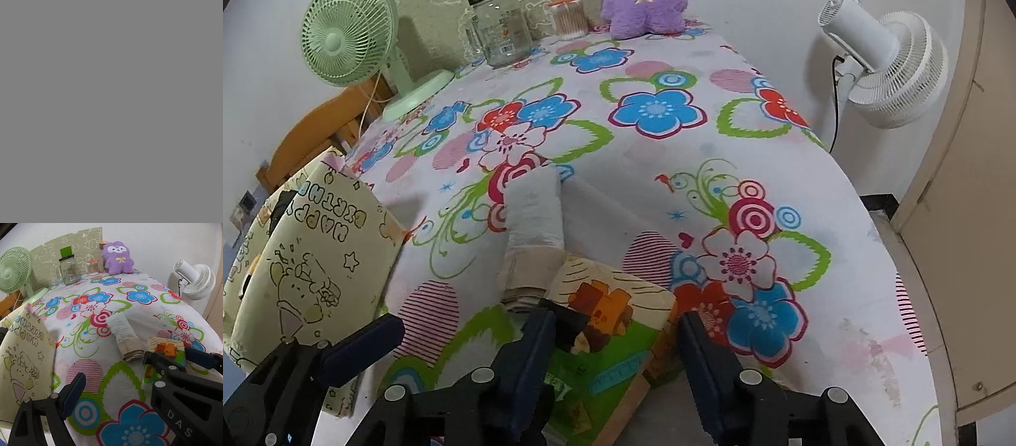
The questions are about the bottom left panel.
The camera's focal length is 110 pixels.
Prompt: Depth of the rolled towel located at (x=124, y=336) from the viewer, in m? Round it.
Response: 0.16 meters.

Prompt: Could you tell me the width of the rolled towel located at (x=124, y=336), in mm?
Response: 32 millimeters.

